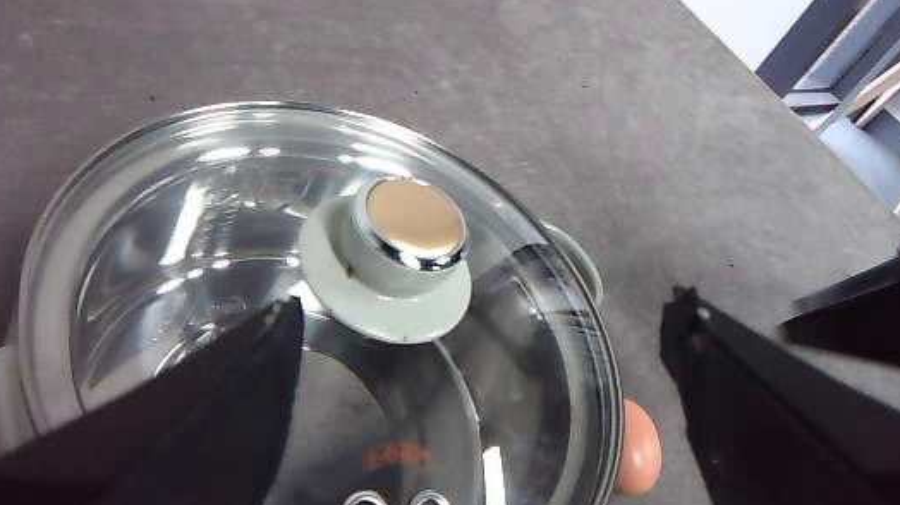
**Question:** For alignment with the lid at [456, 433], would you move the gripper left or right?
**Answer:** Left.

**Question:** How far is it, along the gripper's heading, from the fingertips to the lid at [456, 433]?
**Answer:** Approximately 20.1 centimetres.

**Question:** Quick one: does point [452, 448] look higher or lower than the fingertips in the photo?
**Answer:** Lower.

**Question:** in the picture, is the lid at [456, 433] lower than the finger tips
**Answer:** Yes.

